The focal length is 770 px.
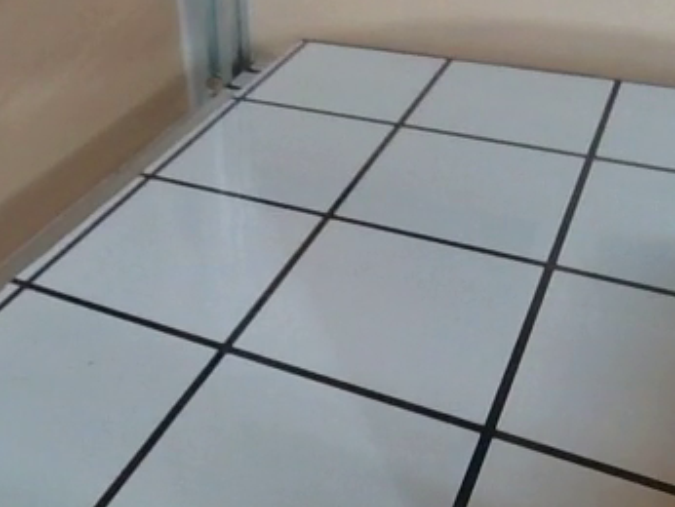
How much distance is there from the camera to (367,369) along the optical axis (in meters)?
0.282

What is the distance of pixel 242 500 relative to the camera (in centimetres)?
23.3

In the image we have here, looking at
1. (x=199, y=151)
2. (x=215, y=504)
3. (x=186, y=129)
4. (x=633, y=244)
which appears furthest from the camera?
(x=186, y=129)

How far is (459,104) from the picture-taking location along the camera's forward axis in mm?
464

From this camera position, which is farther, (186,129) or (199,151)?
(186,129)

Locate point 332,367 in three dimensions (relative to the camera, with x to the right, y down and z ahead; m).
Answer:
(-0.002, 0.042, 0.283)

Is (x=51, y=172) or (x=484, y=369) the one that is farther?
(x=51, y=172)

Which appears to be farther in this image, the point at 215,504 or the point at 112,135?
the point at 112,135

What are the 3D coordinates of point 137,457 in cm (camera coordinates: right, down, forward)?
(-6.6, 6.8, 24.6)

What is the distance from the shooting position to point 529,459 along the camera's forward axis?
251mm

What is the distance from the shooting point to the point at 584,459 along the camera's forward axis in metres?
0.251

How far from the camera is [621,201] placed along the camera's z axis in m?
0.378

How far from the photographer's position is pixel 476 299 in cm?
31.7

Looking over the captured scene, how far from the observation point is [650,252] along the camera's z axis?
0.344m

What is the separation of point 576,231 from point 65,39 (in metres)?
0.289

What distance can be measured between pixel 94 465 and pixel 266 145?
0.226 m

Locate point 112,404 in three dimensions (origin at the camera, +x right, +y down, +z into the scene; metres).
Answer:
(-0.080, 0.054, 0.264)

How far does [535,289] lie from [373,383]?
0.281 feet

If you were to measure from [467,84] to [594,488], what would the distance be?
0.296m

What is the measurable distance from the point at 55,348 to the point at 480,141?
0.248 m

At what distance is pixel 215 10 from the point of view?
1.763 ft

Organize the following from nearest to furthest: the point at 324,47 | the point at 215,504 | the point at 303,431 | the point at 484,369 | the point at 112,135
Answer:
the point at 215,504, the point at 303,431, the point at 484,369, the point at 112,135, the point at 324,47

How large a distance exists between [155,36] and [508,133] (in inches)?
9.33
